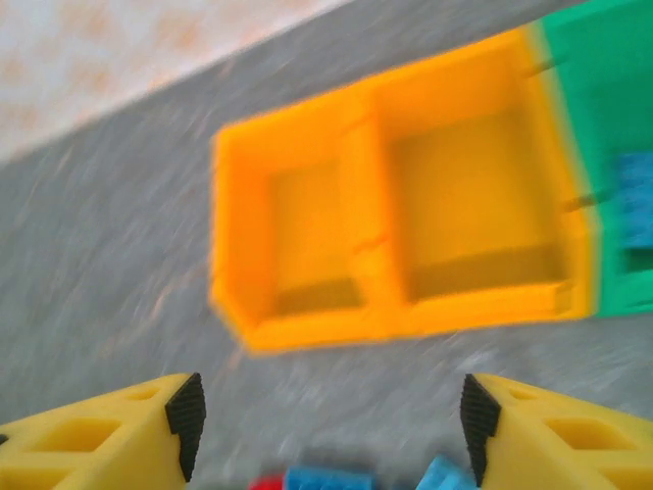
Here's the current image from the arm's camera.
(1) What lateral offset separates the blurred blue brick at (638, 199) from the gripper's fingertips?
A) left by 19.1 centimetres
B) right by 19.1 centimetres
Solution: B
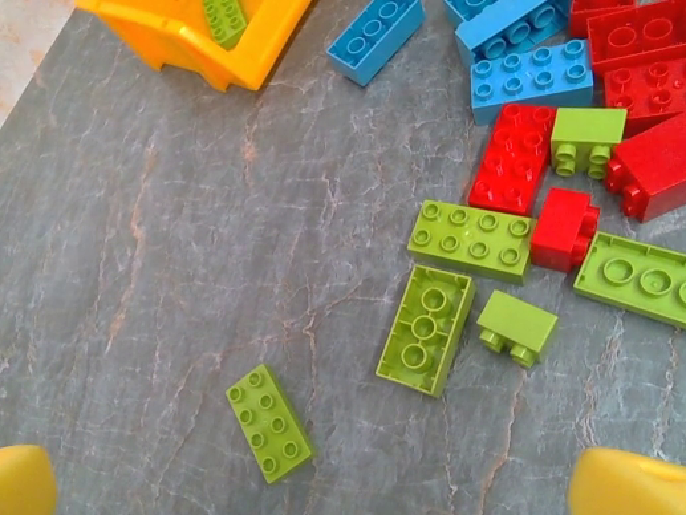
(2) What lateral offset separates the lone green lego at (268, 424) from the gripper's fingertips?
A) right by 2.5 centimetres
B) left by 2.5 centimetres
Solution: B
